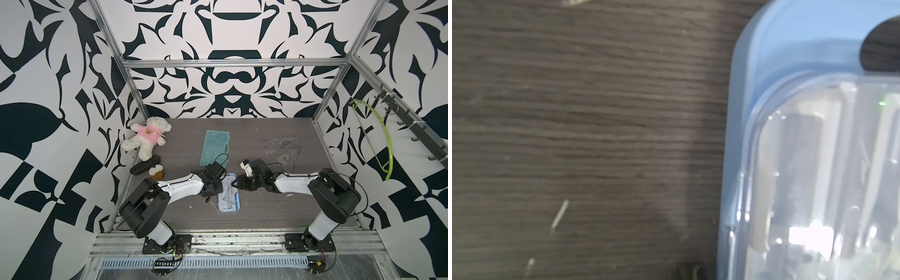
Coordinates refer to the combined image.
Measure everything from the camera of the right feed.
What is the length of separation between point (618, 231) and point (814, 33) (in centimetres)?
7.6

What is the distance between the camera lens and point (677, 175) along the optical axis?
0.290 feet

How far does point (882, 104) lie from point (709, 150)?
0.048m

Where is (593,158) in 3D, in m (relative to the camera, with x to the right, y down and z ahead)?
(-0.024, 0.005, 0.082)

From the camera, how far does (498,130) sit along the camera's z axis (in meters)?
0.075

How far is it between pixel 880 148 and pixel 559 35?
91mm

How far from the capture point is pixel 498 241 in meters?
0.082

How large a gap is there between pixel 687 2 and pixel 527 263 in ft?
0.276

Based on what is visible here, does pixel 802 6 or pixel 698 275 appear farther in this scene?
pixel 698 275

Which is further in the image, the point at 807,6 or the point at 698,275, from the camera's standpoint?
the point at 698,275

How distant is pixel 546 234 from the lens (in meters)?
0.085

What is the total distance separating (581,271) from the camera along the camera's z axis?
90 millimetres

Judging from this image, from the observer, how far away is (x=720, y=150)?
0.089 meters

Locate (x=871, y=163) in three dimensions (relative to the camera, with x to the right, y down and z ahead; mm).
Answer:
(55, 6, 78)

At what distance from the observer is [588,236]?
0.287 feet

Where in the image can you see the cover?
(820, 187)

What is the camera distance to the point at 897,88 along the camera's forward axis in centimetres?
7.4
